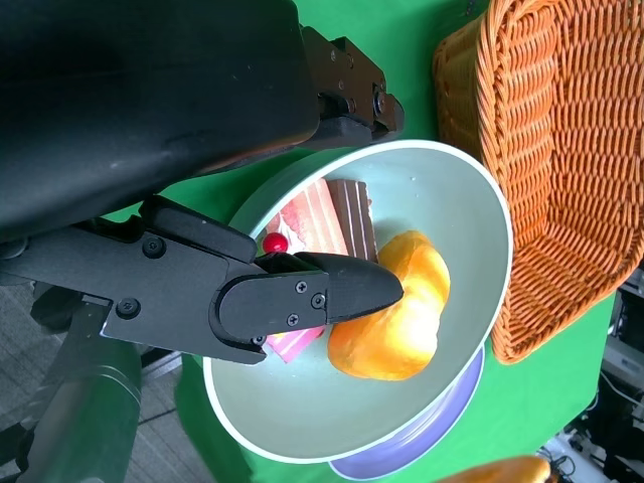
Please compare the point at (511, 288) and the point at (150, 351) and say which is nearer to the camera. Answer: The point at (511, 288)
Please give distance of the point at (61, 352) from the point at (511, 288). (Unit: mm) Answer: About 513 mm
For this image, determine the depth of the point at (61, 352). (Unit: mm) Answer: About 468 mm
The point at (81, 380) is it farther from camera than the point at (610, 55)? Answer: Yes
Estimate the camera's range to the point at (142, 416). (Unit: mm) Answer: About 1113 mm
